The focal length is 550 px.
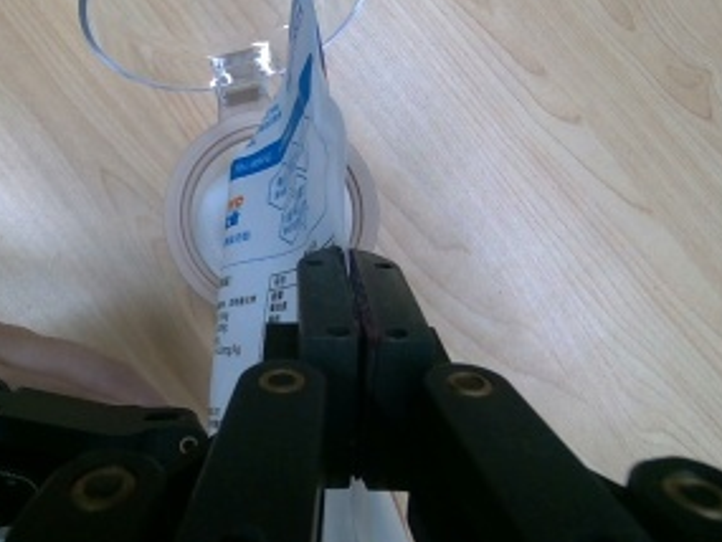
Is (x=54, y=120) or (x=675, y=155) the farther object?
(x=675, y=155)

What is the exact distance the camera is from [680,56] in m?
0.332

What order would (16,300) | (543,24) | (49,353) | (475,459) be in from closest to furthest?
(475,459) → (49,353) → (16,300) → (543,24)

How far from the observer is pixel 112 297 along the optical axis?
0.277 metres

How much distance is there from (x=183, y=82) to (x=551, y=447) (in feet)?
0.908

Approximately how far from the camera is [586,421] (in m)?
0.320

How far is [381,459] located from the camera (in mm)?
86

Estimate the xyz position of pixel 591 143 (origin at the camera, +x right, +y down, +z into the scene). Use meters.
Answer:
(0.127, -0.071, 0.323)

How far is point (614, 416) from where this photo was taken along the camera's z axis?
32.3 cm

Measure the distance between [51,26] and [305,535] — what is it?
315mm

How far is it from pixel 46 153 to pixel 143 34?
0.081 m

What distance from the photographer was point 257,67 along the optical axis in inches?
7.35

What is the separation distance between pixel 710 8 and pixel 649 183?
0.346ft

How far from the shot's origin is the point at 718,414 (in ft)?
1.094

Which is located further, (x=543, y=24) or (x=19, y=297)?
(x=543, y=24)

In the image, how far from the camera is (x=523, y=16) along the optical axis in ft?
1.039

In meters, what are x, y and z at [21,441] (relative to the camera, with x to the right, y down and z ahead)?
(-0.074, 0.037, 0.112)

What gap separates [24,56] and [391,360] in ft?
0.954

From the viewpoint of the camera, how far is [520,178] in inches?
12.41

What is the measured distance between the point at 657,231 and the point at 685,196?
2.6 centimetres

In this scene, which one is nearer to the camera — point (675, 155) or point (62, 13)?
point (62, 13)

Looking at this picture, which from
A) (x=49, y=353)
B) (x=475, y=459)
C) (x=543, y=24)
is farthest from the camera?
(x=543, y=24)

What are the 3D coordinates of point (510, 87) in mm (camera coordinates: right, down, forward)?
(81, -101, 315)
